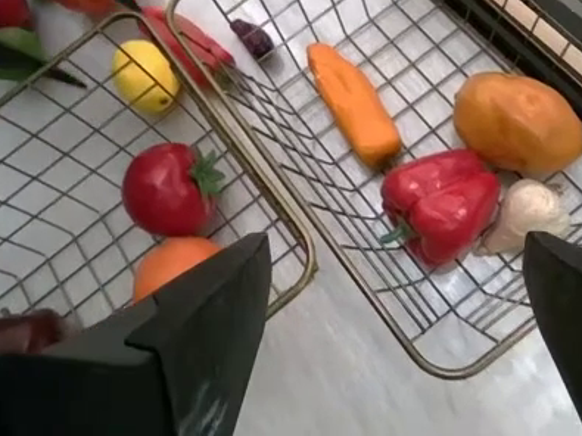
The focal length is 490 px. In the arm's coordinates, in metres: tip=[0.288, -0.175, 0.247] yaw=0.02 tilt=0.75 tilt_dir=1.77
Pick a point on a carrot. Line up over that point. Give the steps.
Carrot: at (345, 89)
Where the gripper would land: (427, 329)
Offset right in the image ≈ -0.053 m
Offset up in the image ≈ 0.172 m
Image right, in the arm's axes = (cos(yaw), sin(yaw)) = (cos(0.02), sin(0.02)) = (1.000, 0.020)
Image up, in the arm's axes = (-sin(yaw), cos(yaw)) = (-0.020, 1.000)
Move = offset right * image right + offset up * image up = -0.053 * (1.000, 0.020) + 0.172 * (-0.020, 1.000) = (-0.056, 0.171) m
New position = tip + move = (0.288, -0.175) + (-0.056, 0.171) = (0.232, -0.004) m
Distance to move = sqrt((-0.056)^2 + 0.171^2) = 0.180 m
Lined up before moving (within 0.02 m)? 0.180 >= 0.02, so no
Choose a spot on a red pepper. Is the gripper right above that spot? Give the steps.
Red pepper: at (441, 187)
Where the gripper would land: (427, 329)
Offset right in the image ≈ 0.014 m
Offset up in the image ≈ 0.083 m
Image right, in the arm's axes = (cos(yaw), sin(yaw)) = (cos(0.02), sin(0.02)) = (1.000, 0.020)
Image up, in the arm's axes = (-sin(yaw), cos(yaw)) = (-0.020, 1.000)
Move = offset right * image right + offset up * image up = 0.014 * (1.000, 0.020) + 0.083 * (-0.020, 1.000) = (0.012, 0.083) m
New position = tip + move = (0.288, -0.175) + (0.012, 0.083) = (0.300, -0.092) m
Distance to move = sqrt(0.012^2 + 0.083^2) = 0.084 m
Lined up (within 0.02 m)? 0.084 >= 0.02, so no
